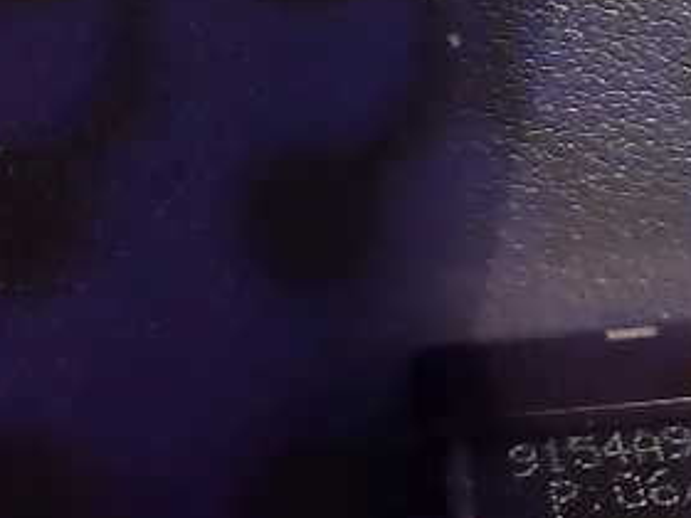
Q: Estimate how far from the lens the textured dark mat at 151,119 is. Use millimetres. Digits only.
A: 82
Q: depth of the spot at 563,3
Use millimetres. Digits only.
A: 78
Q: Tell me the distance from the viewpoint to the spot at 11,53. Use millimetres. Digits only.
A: 80
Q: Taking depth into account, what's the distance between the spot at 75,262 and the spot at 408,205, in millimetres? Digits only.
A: 34
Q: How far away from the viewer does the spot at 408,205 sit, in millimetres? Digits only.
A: 85
